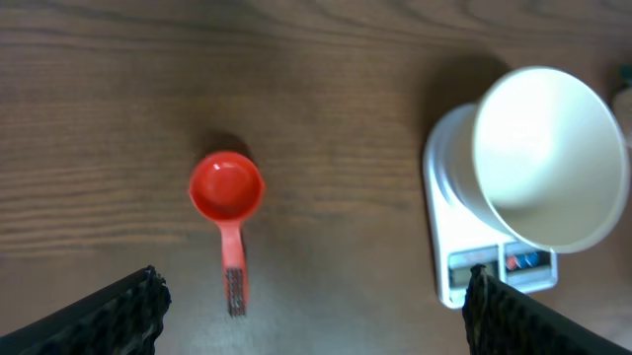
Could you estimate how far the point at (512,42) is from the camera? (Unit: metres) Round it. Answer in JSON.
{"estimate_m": 0.42}
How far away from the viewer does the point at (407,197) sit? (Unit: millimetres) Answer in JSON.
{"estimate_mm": 363}
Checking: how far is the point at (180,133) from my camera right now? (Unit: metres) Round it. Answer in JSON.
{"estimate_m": 0.32}
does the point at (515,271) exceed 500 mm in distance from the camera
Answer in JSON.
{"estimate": false}
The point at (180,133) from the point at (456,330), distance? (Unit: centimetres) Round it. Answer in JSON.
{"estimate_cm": 37}
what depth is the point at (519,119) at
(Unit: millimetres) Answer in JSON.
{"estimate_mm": 348}
